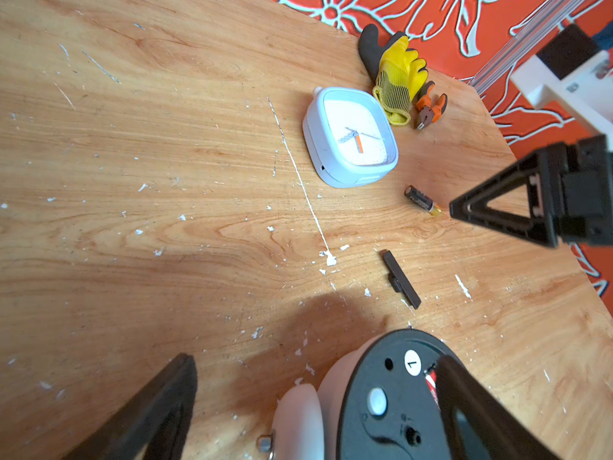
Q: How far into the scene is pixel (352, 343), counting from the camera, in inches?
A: Roughly 8.0 inches.
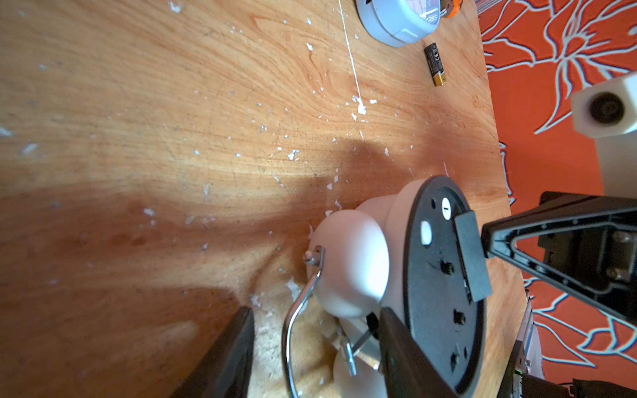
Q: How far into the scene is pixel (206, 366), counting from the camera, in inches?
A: Roughly 2.6 inches.
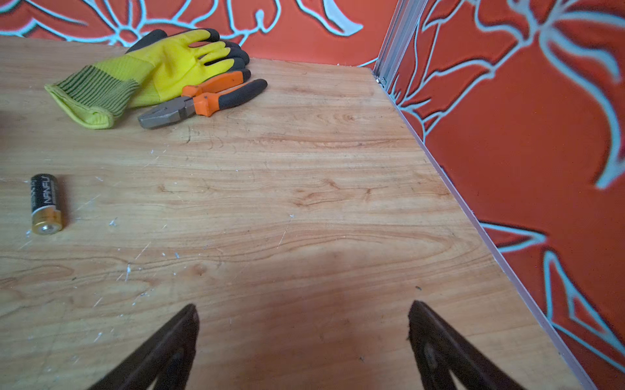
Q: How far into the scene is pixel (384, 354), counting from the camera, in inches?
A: Roughly 5.8 inches.
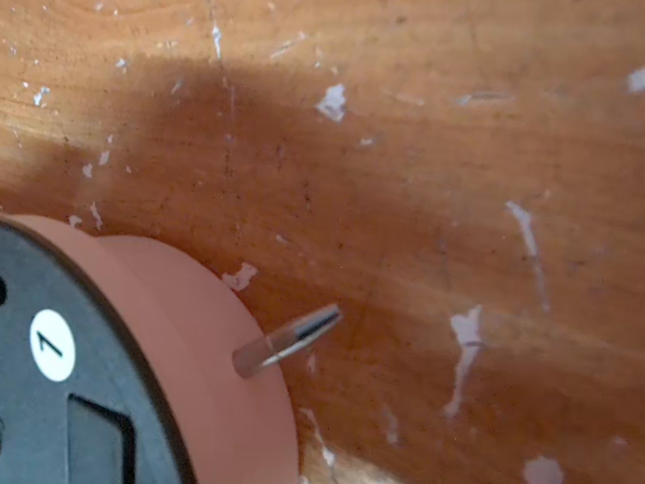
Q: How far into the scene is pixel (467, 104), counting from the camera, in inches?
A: Roughly 4.2 inches.
